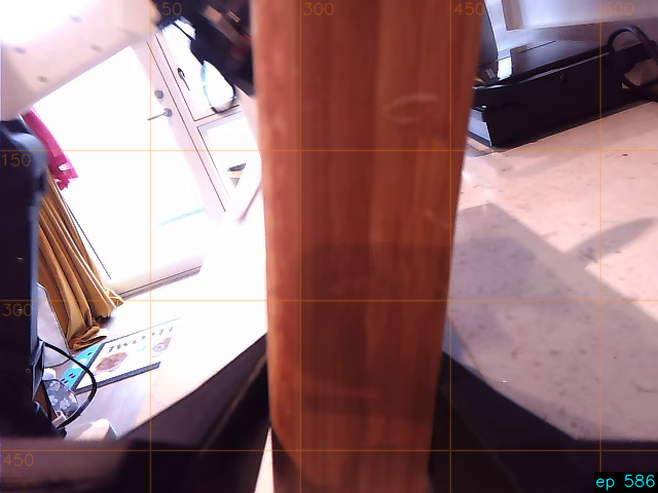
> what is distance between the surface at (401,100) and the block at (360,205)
About 20 millimeters
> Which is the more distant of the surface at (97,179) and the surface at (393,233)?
The surface at (97,179)
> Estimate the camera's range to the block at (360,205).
About 88 millimeters
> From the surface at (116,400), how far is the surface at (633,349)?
About 2007 millimeters
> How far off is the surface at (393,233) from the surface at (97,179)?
About 2962 millimeters
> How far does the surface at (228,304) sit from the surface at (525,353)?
About 293 millimeters
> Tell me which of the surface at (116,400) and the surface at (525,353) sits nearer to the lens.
The surface at (525,353)
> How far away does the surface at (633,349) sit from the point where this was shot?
About 260 millimeters
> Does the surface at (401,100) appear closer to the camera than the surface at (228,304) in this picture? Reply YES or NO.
YES
